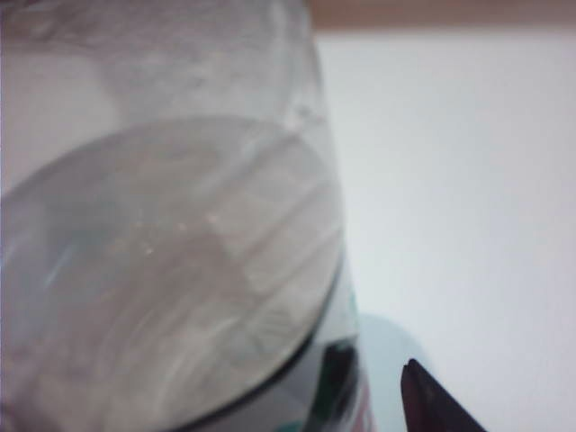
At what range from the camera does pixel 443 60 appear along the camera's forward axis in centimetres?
33.5

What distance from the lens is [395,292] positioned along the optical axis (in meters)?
0.194

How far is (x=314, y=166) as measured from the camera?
0.922 ft

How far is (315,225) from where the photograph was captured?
0.803 ft

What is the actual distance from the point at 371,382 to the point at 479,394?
40 millimetres

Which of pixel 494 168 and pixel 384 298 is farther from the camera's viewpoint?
pixel 494 168

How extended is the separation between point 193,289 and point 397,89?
0.705ft

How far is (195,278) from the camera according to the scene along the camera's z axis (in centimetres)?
22.7

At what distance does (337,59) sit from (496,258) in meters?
0.247

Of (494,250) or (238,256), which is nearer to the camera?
(494,250)

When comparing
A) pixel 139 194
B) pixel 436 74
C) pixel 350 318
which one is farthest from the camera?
pixel 436 74

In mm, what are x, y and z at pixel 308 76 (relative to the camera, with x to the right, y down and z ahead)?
(13, -123, 363)

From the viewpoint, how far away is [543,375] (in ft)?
0.512

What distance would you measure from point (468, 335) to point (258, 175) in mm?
164

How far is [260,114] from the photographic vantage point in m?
0.329

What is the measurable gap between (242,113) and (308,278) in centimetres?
17.0

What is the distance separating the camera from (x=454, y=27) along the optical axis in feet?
1.222

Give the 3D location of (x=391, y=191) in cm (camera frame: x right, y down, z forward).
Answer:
(5.8, -1.4, 24.1)

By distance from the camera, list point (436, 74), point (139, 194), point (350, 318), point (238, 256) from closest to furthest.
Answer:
point (350, 318) < point (238, 256) < point (139, 194) < point (436, 74)

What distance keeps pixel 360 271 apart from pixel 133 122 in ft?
0.769

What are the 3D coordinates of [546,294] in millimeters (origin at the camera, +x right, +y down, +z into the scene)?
(110, 35, 179)

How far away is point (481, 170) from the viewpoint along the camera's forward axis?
0.239 m

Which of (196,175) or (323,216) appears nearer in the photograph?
(323,216)
